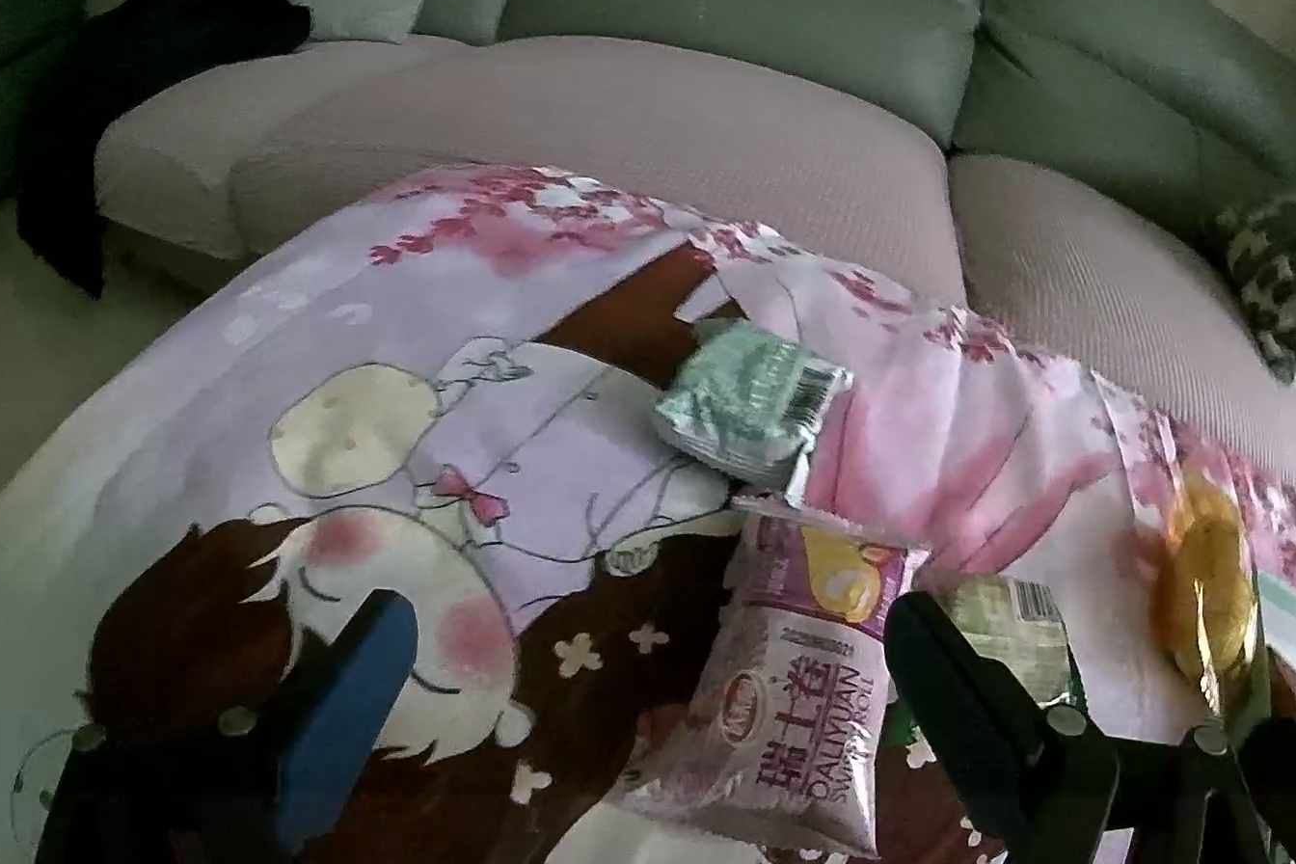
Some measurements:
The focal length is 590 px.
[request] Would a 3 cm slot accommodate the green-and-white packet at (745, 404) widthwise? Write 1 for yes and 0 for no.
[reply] 0
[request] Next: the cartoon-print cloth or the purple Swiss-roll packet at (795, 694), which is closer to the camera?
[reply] the purple Swiss-roll packet
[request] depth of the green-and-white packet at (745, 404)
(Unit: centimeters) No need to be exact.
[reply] about 19 cm
